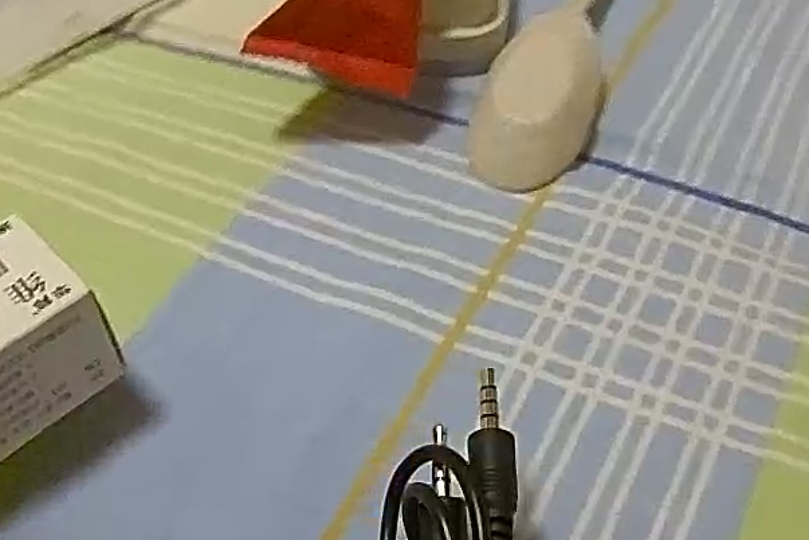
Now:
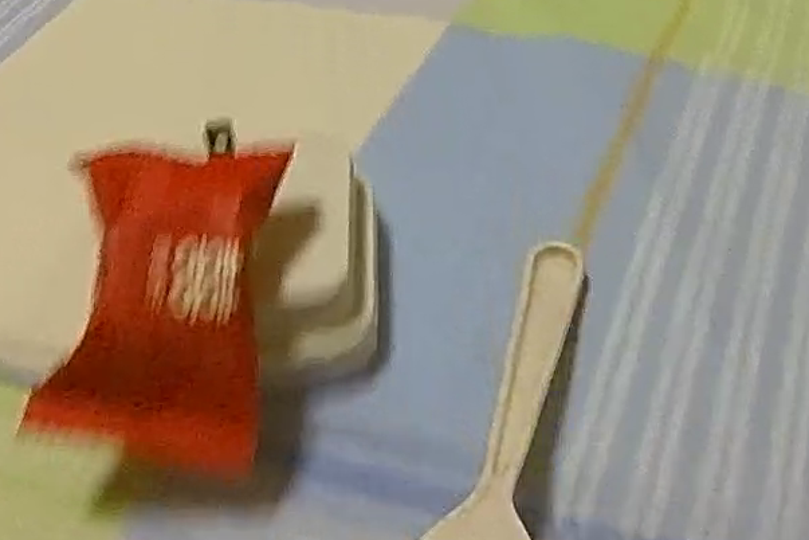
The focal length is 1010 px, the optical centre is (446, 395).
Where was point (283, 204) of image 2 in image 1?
out of view
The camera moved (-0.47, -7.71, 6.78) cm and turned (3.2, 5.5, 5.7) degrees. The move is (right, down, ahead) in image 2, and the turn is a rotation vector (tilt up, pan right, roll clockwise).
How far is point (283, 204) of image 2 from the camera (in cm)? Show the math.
Same point in image 1: out of view, so can't triangulate
Depth by eye: about 22.0 cm
